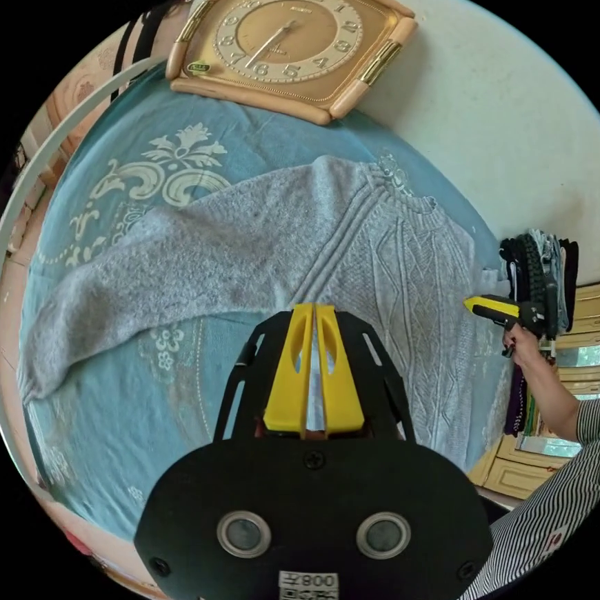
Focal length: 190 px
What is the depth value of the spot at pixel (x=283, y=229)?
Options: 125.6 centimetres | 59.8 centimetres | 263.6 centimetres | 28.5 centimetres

28.5 centimetres

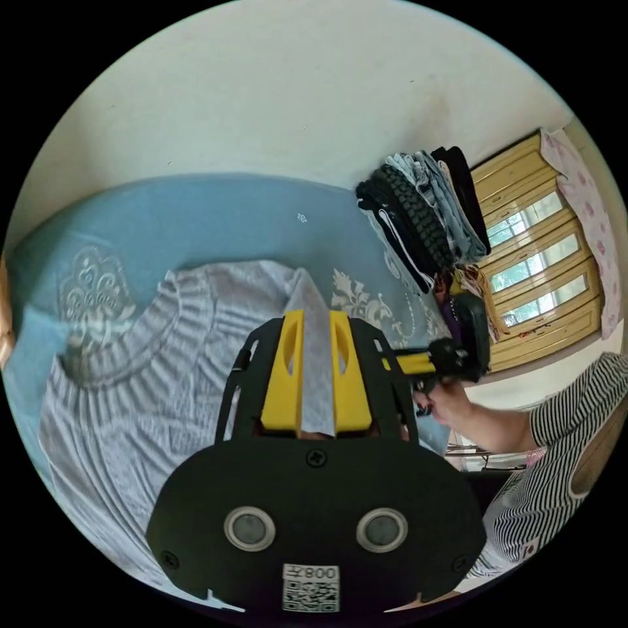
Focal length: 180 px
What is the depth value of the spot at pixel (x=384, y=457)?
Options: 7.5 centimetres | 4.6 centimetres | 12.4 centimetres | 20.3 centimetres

4.6 centimetres

